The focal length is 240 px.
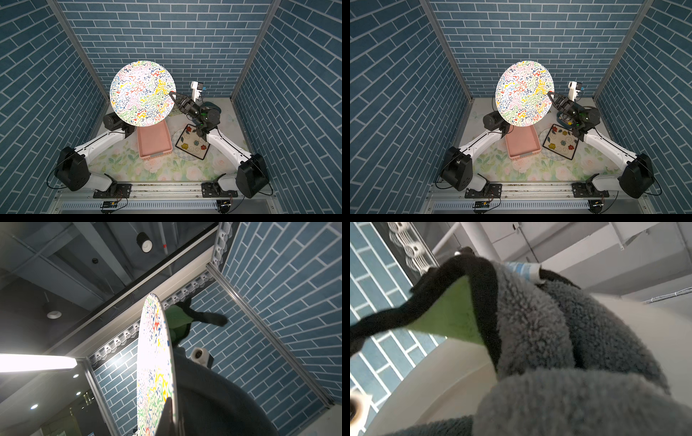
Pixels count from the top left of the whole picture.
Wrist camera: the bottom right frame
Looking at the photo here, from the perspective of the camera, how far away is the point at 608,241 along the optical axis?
66.77 inches

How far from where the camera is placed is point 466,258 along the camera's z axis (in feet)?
0.28

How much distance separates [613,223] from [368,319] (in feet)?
5.90

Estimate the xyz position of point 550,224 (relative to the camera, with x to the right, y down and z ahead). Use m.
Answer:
(0.285, -0.927, 2.217)

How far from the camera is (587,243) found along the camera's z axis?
1.80 meters

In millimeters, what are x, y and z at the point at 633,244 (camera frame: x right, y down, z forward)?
(936, -649, 1896)

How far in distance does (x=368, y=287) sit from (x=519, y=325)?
74.3 centimetres

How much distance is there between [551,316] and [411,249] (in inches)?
30.99

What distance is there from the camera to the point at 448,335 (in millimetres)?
98

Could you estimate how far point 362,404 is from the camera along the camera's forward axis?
0.23 meters

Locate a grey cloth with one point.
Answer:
(538, 408)

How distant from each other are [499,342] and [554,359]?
0.02m

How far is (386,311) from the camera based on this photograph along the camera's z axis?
10.8 centimetres

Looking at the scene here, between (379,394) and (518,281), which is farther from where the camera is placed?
(379,394)

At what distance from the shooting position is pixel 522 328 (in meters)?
0.07

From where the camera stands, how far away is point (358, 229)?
683 millimetres
